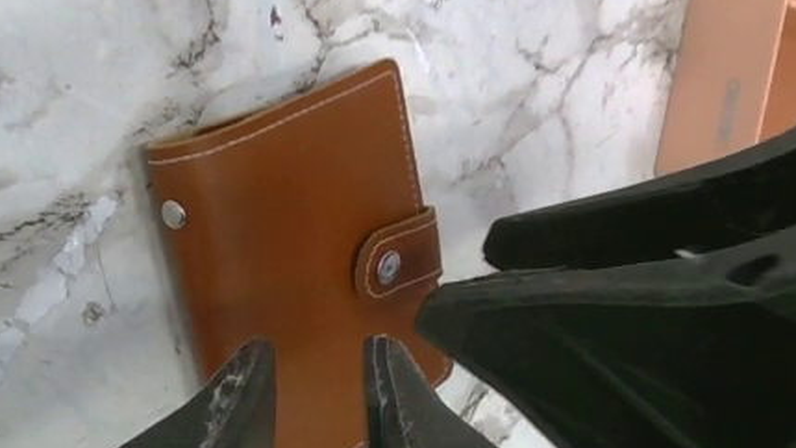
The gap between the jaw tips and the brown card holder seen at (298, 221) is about 6.4 centimetres.
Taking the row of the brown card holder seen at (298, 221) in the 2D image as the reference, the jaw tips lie below it.
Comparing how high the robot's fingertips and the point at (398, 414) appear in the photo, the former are higher.
